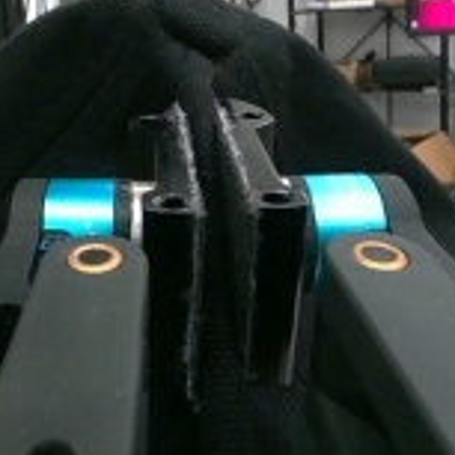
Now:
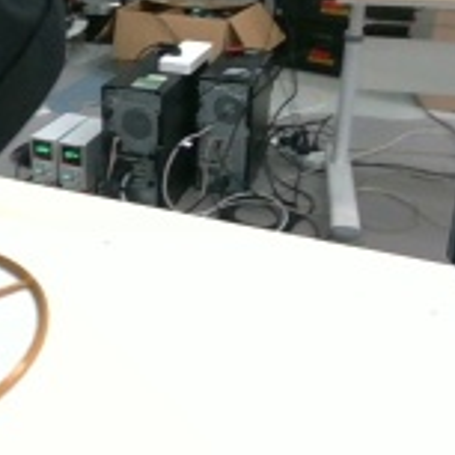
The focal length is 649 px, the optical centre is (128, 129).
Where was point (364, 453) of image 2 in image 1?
out of view
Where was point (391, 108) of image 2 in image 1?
out of view
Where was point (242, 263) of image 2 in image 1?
hidden
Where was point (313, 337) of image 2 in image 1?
out of view
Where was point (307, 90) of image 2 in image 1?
out of view
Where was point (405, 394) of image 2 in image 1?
out of view
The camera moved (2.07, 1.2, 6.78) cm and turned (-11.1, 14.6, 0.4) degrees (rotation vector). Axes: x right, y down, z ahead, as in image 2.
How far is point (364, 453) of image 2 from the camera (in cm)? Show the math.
Match in image 1: out of view, so can't triangulate
Depth by eye ≈ 27.5 cm
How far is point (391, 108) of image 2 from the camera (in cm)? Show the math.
Match in image 1: out of view, so can't triangulate
Depth by eye ≈ 246.4 cm
